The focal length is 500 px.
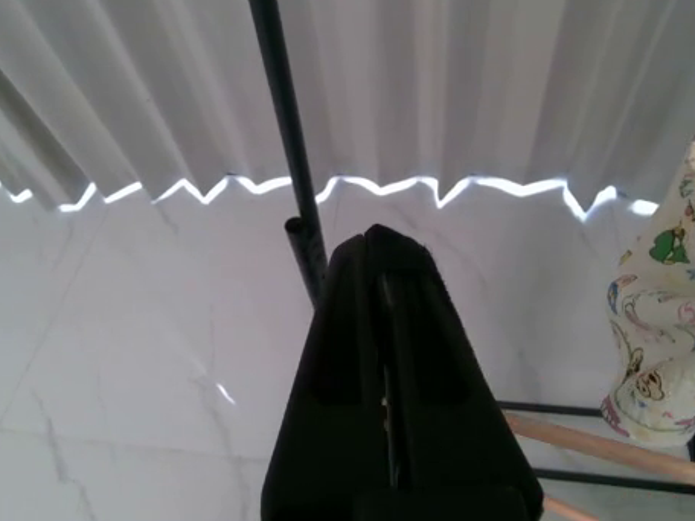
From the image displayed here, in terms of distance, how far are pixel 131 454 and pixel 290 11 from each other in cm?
105.9

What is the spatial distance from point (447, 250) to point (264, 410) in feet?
2.136

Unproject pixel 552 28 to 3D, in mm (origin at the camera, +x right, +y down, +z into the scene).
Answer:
(410, -467, 1008)

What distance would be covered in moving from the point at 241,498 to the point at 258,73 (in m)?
0.977

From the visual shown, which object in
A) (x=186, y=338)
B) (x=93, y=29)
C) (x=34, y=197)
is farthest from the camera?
(x=34, y=197)

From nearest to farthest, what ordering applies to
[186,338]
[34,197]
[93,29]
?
[93,29] < [186,338] < [34,197]

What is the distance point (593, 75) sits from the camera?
1097 mm

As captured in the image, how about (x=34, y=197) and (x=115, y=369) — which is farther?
(x=34, y=197)

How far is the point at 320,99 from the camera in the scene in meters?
1.219

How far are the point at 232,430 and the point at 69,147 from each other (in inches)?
37.42

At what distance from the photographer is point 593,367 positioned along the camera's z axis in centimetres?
119.9

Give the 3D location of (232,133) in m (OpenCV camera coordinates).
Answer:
(-0.313, -0.344, 1.327)

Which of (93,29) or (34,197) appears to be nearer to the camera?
(93,29)

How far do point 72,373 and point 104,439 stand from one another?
0.232m

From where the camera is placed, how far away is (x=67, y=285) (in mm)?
1431

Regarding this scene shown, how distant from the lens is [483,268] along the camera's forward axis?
1.358m

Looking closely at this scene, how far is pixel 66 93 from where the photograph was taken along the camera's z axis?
125.2cm

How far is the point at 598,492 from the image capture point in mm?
1054

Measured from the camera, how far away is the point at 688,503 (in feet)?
3.358

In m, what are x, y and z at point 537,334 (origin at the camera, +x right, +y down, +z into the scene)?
(0.471, 0.185, 1.255)

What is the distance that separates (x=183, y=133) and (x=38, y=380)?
2.530 feet

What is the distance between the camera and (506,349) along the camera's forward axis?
4.071 feet

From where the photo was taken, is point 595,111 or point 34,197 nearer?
point 595,111
